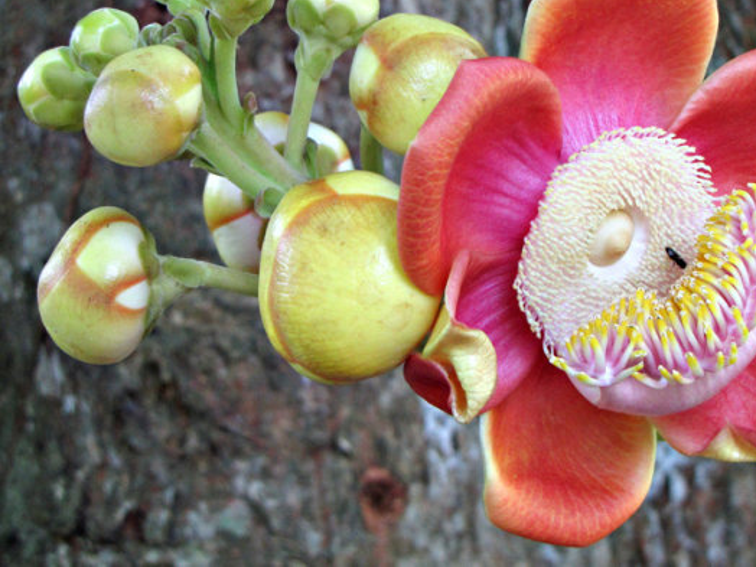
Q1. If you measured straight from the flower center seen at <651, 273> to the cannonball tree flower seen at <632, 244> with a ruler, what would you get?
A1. 0.5 cm

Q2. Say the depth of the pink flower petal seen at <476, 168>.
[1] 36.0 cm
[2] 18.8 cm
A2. 2

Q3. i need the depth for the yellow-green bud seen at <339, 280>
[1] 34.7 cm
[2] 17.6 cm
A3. 2

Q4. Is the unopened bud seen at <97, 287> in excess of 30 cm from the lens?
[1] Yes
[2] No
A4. 2

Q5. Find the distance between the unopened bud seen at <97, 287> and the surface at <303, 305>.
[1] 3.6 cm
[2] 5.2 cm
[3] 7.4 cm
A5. 1

